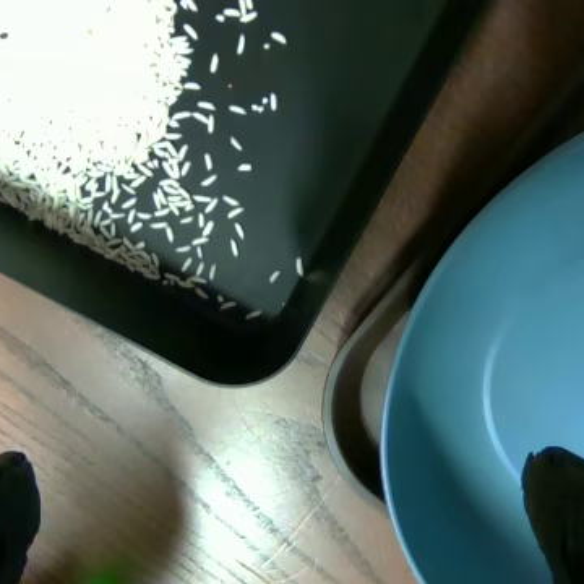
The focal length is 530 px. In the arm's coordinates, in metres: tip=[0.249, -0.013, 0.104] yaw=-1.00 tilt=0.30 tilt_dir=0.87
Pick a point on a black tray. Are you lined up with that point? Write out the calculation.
Black tray: at (357, 72)
Where the gripper would land: (295, 354)
Gap right in the picture ≈ 0.019 m
Gap up in the picture ≈ 0.094 m
Picture right, in the arm's axes = (cos(yaw), sin(yaw)) = (cos(-1.00), sin(-1.00)) = (0.540, -0.841)
Picture up, in the arm's axes = (-sin(yaw), cos(yaw)) = (0.841, 0.540)
Move = gap right * picture right + gap up * picture up = 0.019 * (0.540, -0.841) + 0.094 * (0.841, 0.540) = (0.089, 0.035) m
Target = tip + move = (0.249, -0.013) + (0.089, 0.035) = (0.338, 0.022) m
Distance to move = sqrt(0.089^2 + 0.035^2) = 0.096 m
Lined up (within 0.02 m)? 0.096 >= 0.02, so no
